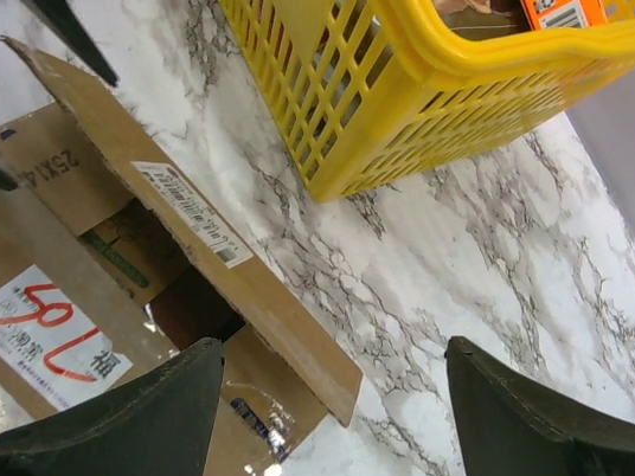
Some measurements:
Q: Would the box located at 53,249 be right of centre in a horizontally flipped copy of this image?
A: yes
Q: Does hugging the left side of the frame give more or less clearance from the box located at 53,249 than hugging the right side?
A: less
